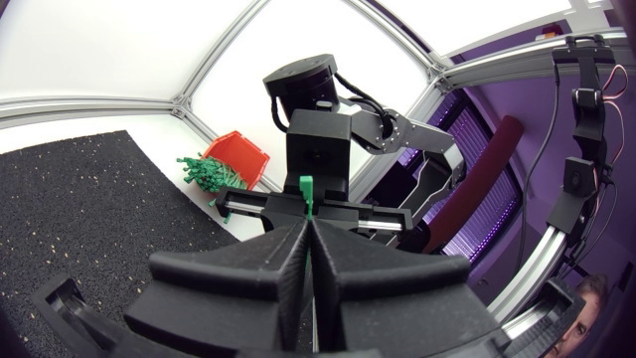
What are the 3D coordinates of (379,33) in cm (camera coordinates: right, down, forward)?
(26.7, -48.6, 72.4)

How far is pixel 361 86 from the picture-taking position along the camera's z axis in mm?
768

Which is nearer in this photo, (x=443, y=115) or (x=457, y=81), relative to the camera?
(x=457, y=81)

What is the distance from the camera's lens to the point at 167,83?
0.633 metres

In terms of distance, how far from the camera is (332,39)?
73.4 cm

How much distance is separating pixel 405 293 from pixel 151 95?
817 millimetres

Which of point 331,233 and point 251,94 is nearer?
point 331,233

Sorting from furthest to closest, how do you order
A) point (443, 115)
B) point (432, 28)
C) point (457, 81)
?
point (443, 115)
point (457, 81)
point (432, 28)

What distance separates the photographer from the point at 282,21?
72.1cm

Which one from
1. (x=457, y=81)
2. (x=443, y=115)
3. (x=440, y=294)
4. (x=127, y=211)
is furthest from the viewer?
(x=443, y=115)

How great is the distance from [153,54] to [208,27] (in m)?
0.221

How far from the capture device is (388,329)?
3.0 centimetres

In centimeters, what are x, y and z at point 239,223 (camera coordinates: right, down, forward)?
(-16.6, 14.9, 51.7)

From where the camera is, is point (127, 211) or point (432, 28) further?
point (432, 28)

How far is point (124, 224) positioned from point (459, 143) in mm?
3124

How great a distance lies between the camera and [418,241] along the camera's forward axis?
4.305 feet

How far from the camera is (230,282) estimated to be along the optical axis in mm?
36

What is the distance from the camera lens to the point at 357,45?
737 mm

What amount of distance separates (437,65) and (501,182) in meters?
3.209

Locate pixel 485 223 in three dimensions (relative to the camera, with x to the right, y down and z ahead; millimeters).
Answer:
(2823, 978, 2683)

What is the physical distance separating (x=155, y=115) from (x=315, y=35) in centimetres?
63.0

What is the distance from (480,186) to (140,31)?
2.835 metres

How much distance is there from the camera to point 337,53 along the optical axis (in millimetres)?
745
